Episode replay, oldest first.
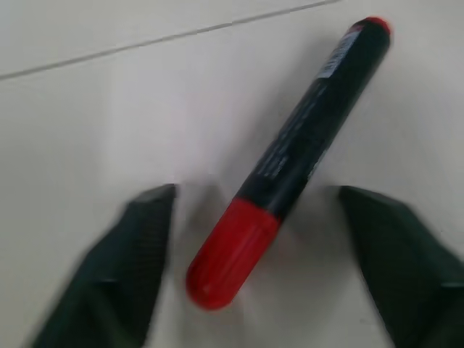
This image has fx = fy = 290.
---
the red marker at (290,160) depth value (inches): 3.6
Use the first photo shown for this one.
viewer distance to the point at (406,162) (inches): 4.0
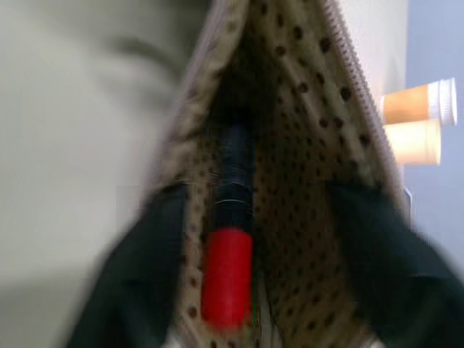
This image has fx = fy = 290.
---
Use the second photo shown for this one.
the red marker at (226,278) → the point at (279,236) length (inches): 1.9
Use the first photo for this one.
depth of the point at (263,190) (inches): 3.4
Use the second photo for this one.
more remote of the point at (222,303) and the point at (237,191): point at (237,191)
